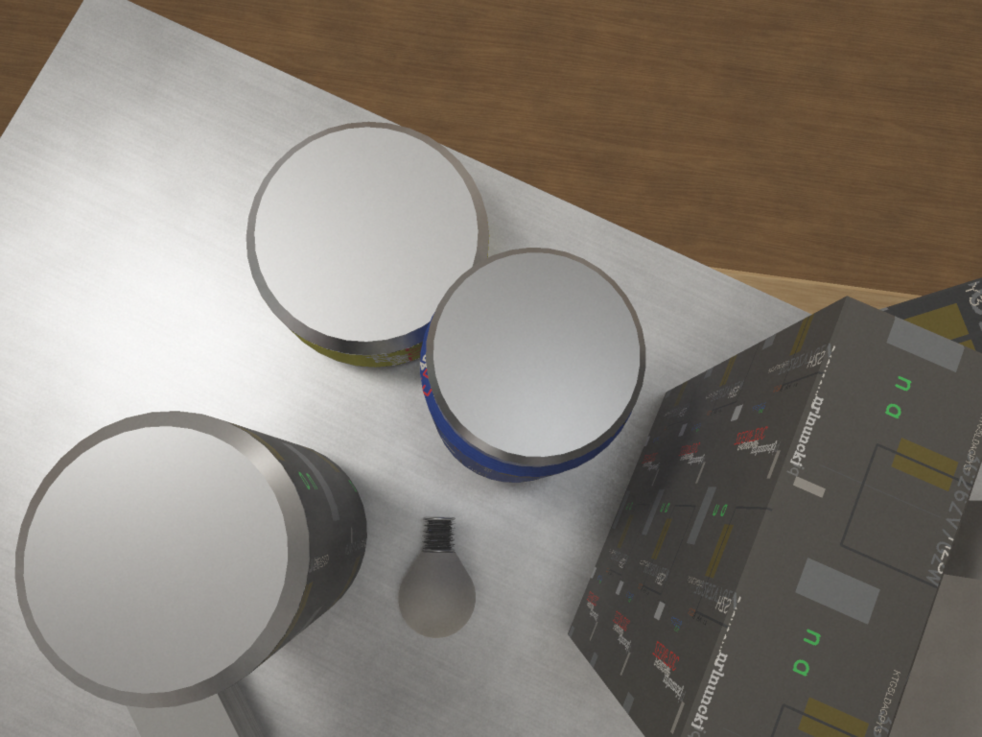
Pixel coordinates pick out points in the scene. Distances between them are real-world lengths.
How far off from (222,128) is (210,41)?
0.122 feet

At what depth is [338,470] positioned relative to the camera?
0.949 ft

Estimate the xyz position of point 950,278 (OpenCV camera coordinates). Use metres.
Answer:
(0.606, -0.118, 1.095)

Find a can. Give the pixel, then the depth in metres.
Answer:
(363, 239), 0.287 metres

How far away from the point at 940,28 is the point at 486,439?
123.3 centimetres

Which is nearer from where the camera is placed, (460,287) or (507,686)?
(460,287)

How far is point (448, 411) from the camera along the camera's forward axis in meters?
0.206

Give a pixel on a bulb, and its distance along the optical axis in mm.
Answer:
(437, 585), 279 mm

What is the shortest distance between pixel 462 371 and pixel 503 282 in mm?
25

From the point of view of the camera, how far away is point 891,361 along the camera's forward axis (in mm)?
164

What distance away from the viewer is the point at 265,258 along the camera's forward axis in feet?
0.936

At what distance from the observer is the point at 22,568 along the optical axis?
0.184 metres

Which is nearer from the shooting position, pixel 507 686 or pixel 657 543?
pixel 657 543

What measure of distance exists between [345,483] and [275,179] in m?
0.108

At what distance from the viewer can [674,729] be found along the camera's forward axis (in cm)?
15.7

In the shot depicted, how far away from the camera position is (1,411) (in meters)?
0.309

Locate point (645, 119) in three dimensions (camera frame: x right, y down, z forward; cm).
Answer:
(20.8, -33.4, 111.7)

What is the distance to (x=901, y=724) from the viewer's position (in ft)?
0.933

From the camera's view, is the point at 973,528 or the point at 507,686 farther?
the point at 507,686
